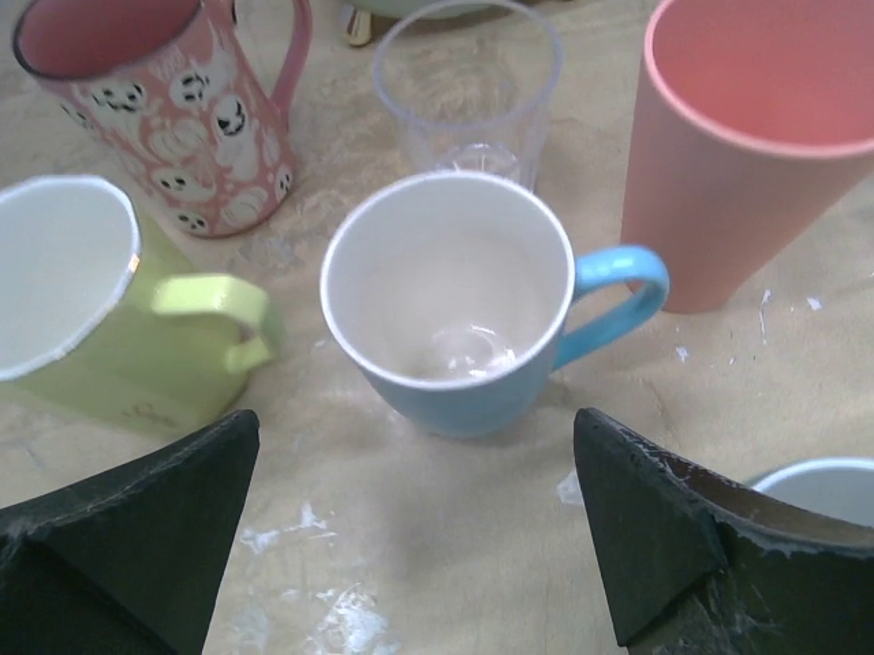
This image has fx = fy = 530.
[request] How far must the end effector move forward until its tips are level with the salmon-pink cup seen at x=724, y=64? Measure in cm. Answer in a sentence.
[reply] For the fingertips to be even with the salmon-pink cup seen at x=724, y=64, the arm must advance 13.6 centimetres.
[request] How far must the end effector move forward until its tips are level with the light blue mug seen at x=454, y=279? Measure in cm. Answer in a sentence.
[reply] For the fingertips to be even with the light blue mug seen at x=454, y=279, the arm must advance 9.7 centimetres.
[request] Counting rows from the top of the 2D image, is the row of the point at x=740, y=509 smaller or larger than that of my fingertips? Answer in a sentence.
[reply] The row number is larger for the point at x=740, y=509.
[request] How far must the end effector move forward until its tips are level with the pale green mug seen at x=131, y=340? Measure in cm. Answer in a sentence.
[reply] For the fingertips to be even with the pale green mug seen at x=131, y=340, the arm must advance 4.1 centimetres.
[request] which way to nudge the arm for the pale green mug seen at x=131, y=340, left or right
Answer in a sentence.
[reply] The side of the gripper that the pale green mug seen at x=131, y=340 is on is the left.
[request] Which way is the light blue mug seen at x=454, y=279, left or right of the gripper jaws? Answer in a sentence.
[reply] With respect to the fingers, the light blue mug seen at x=454, y=279 is located on the right.
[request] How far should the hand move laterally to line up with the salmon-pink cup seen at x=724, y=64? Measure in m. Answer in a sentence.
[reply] I need to move sideways to line up with the salmon-pink cup seen at x=724, y=64, and the move is 0.120 metres right.
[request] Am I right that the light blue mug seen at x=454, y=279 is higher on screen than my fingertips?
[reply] Yes.
